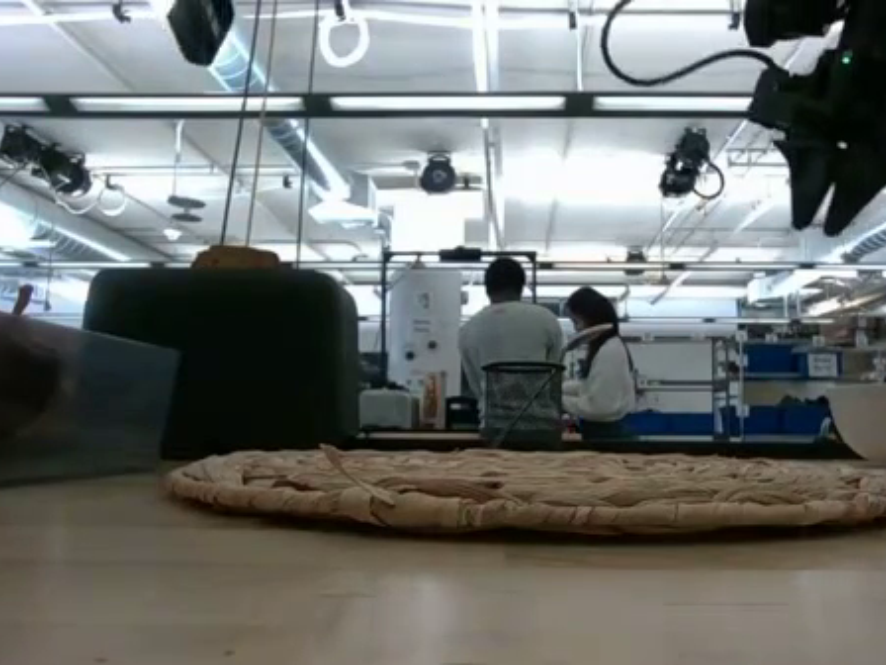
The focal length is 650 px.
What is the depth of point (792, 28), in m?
0.536
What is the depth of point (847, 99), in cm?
50.5
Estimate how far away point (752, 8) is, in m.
0.539
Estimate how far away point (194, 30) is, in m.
0.420
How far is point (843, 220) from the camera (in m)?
0.553
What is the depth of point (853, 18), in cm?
50.2
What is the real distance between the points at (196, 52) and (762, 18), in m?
0.444
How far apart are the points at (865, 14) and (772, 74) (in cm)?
7.7
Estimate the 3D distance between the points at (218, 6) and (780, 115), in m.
0.416
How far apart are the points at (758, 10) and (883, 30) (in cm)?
9.9
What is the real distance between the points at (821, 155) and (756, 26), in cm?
13.6
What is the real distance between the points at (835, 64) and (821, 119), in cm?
7.6
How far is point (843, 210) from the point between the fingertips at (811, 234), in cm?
3.3
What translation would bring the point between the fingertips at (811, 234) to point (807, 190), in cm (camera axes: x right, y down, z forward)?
-1.9, -2.9, -3.2
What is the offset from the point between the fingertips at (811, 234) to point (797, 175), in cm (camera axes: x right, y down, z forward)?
-2.3, -4.5, -2.4
